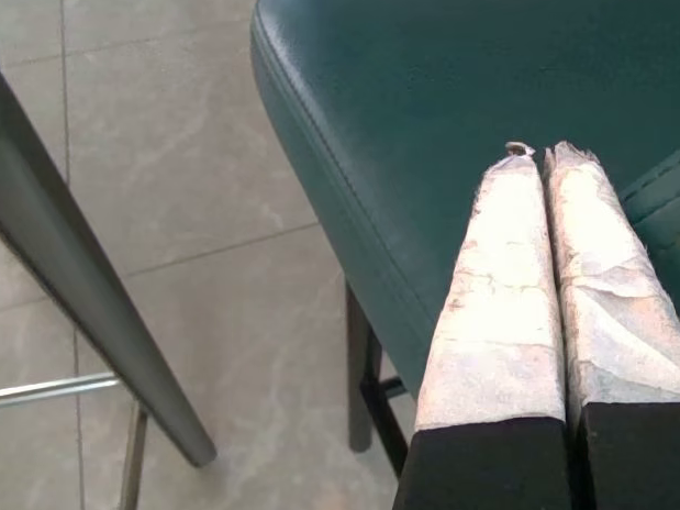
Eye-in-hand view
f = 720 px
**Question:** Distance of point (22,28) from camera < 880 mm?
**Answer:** no

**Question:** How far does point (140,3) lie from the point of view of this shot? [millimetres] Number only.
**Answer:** 1535

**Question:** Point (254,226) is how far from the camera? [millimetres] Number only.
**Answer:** 1105

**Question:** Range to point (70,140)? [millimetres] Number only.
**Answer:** 1262

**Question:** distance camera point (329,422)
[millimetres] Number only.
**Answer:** 890

